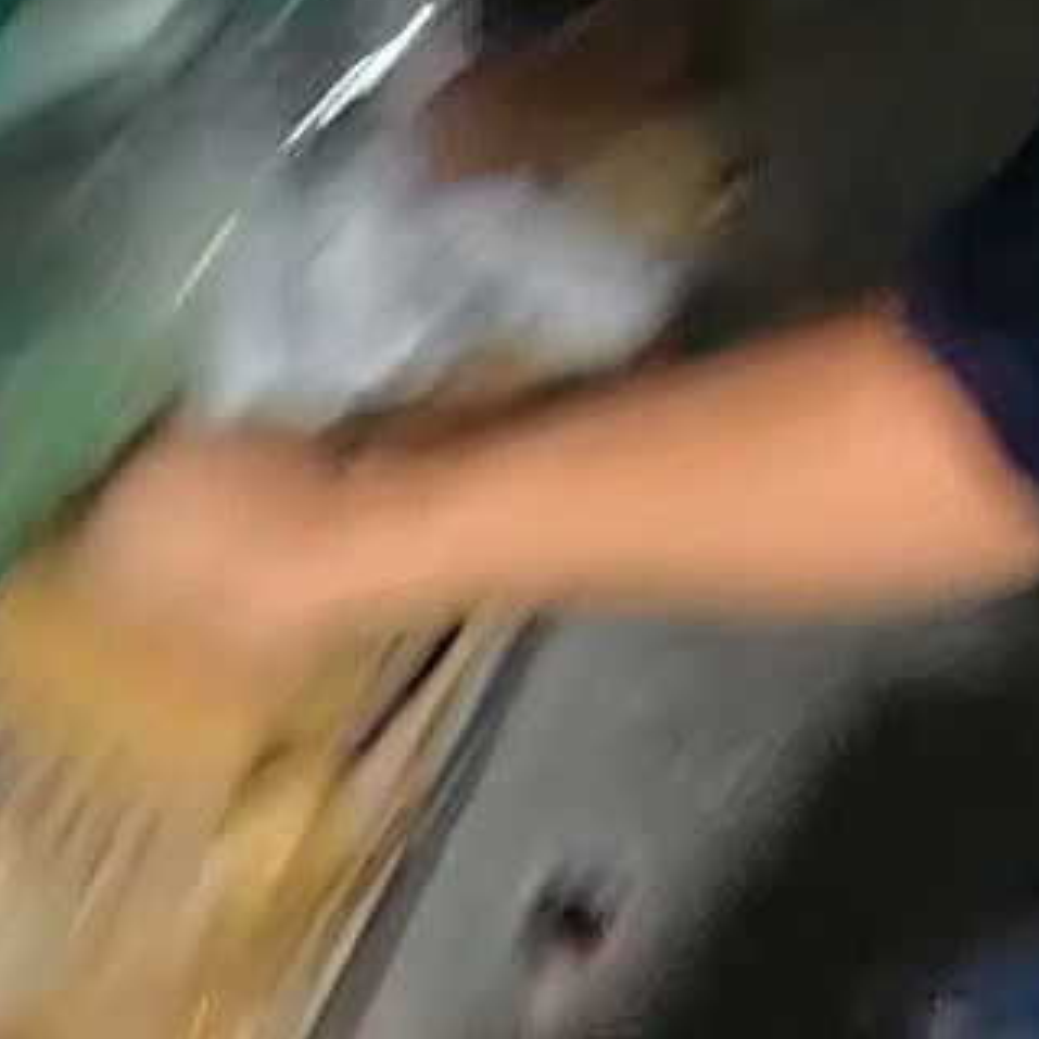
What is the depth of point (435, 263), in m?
0.778
